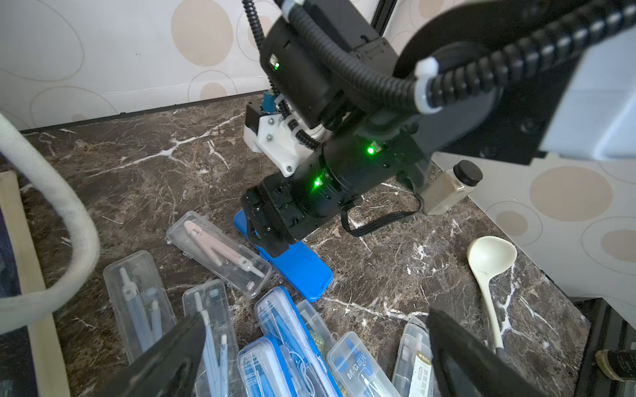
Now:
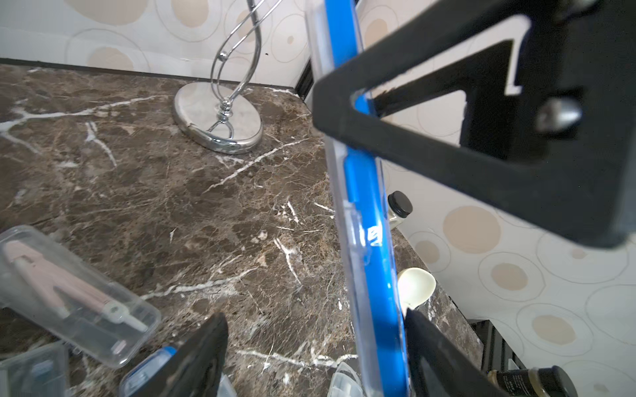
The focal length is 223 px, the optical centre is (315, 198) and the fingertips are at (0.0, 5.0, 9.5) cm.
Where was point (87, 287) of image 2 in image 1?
[227, 248]
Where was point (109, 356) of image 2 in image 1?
[246, 290]
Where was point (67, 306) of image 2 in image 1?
[220, 259]
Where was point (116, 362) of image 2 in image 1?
[250, 294]
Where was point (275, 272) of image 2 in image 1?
[348, 241]
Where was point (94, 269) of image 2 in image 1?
[229, 237]
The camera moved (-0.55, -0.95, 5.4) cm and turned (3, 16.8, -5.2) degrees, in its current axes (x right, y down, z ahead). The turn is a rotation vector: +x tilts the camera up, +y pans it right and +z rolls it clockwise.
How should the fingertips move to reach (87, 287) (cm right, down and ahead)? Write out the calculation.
In image 1: (227, 248)
Lens distortion: small
With the camera's turn undone = (227, 248) rotated by (-3, -16.8, 5.2) degrees = (131, 258)
Shift in x = 131 - 87 = 44 px
Pixels from centre = 131 - 315 = -184 px
Depth = (focal length × move right - pixels from centre × move ahead) / shift = (223 × (-0.55) - (-184) × 5.4) / 44 = (-122.65 - (-993.6)) / 44 = 870.95 / 44 = 19.8 cm
Right of the camera ≈ -20.3 cm
Down from the camera ≈ 7.5 cm
From the fingertips = (right, down, depth) - fingertips = (-20.3, 7.5, 19.8) - (0.0, 5.0, 9.5) = (-20.3, 2.5, 10.3) cm
If I closed now, would that point be between the fingertips? no
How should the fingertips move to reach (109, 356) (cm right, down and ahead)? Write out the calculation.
In image 1: (246, 290)
Lens distortion: small
With the camera's turn undone = (246, 290) rotated by (-3, -16.8, 5.2) degrees = (151, 309)
Shift in y = 309 - 356 = -47 px
Pixels from centre = 309 - 198 = 111 px
Depth = (focal length × move down - pixels from centre × move ahead) / shift = (223 × (-0.95) - 111 × 5.4) / (-47) = (-211.85 - 599.4) / (-47) = -811.25 / (-47) = 17.3 cm
Right of the camera ≈ -16.1 cm
Down from the camera ≈ 11.6 cm
From the fingertips = (right, down, depth) - fingertips = (-16.1, 11.6, 17.3) - (0.0, 5.0, 9.5) = (-16.1, 6.6, 7.8) cm
If I closed now, would that point be between the fingertips? no
